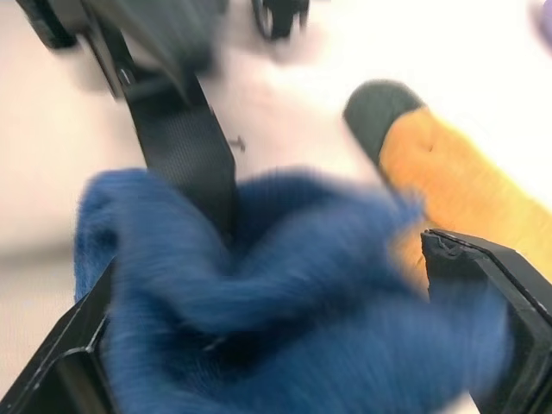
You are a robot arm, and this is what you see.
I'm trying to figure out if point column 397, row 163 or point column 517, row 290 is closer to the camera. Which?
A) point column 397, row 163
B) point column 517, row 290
B)
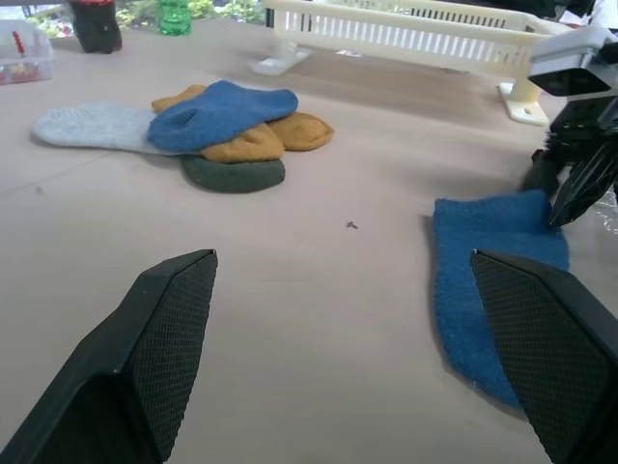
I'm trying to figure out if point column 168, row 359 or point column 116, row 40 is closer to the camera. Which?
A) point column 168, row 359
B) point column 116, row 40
A)
